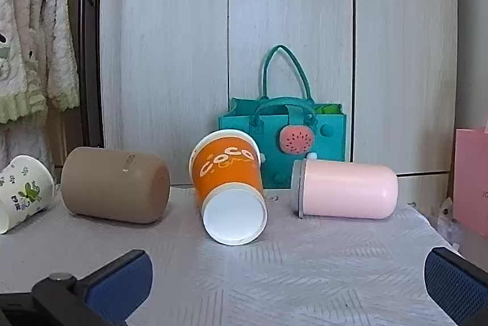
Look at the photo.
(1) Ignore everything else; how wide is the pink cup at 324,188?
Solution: 6.0 cm
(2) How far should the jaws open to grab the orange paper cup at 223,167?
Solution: 6.7 cm
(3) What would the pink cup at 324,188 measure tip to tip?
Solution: 11.7 cm
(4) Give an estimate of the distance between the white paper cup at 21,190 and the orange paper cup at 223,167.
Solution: 22.5 cm
